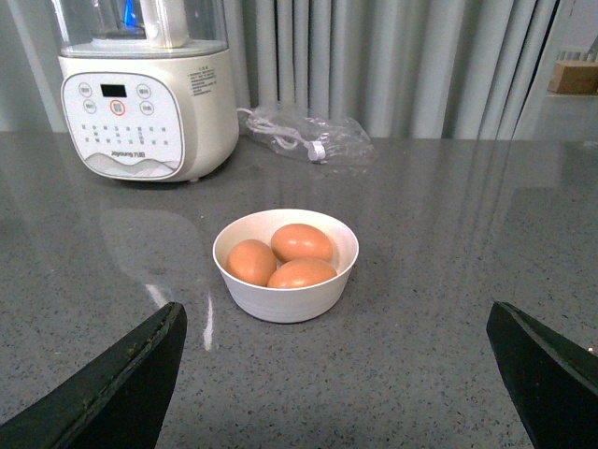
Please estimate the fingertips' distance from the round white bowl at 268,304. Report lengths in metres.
0.178 m
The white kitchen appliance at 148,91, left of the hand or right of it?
Left
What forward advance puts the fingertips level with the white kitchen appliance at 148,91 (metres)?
0.370 m
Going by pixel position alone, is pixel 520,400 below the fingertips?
Yes
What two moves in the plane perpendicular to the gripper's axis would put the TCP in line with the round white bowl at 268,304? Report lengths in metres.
Left by 0.031 m; down by 0.114 m
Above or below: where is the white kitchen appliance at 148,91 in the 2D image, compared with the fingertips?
Above
